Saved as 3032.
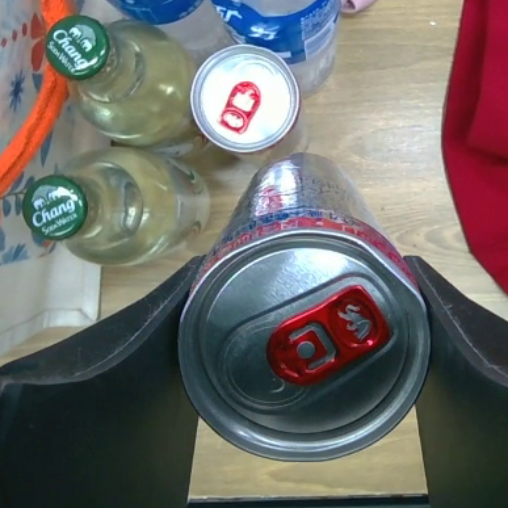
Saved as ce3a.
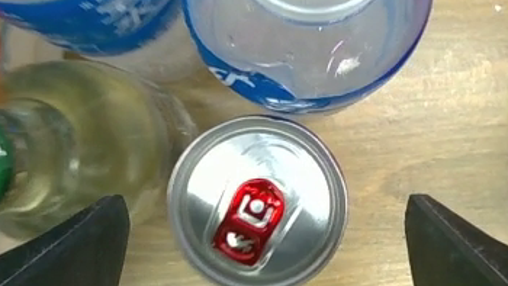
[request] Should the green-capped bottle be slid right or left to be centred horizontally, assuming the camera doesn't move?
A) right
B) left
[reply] A
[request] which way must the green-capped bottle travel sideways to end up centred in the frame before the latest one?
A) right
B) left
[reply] A
